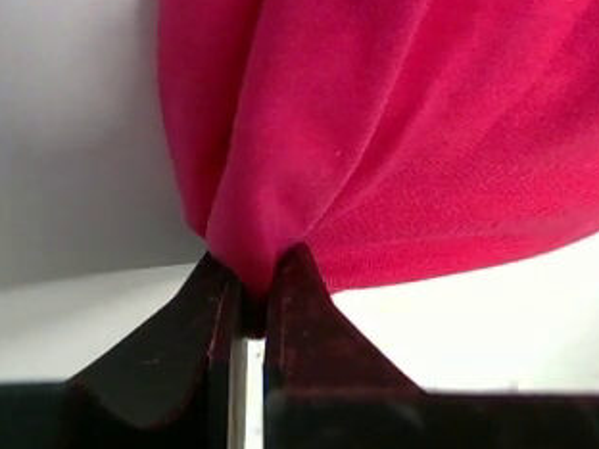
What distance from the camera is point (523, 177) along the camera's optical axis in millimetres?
163

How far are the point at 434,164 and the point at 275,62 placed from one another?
0.160 ft

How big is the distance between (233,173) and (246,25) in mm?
23

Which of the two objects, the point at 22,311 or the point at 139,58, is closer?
the point at 139,58

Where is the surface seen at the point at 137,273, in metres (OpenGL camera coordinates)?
(-0.031, -0.009, -0.146)

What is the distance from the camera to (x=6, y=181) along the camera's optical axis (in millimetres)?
116

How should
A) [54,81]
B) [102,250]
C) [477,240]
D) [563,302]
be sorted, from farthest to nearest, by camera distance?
[563,302] → [477,240] → [102,250] → [54,81]

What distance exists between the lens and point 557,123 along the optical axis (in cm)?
15.6

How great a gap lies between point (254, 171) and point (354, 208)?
0.031m

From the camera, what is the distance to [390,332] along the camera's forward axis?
0.213 m

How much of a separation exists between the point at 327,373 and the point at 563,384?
0.267m

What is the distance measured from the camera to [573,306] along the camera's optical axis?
0.266m

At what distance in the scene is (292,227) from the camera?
12.9cm

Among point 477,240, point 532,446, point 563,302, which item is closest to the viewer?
point 532,446

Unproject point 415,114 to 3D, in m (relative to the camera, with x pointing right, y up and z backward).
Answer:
(0.021, 0.020, -0.132)

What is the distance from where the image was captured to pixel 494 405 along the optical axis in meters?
0.034

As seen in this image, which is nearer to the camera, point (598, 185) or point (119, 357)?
point (119, 357)

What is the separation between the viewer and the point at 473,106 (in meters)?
0.142

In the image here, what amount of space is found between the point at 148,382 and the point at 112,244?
0.202 feet

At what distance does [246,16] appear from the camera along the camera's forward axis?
0.365 ft

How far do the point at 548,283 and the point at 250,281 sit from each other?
0.142 m

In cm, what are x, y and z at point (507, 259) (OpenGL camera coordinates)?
(5.4, -0.9, -19.5)

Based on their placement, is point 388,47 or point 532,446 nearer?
point 532,446
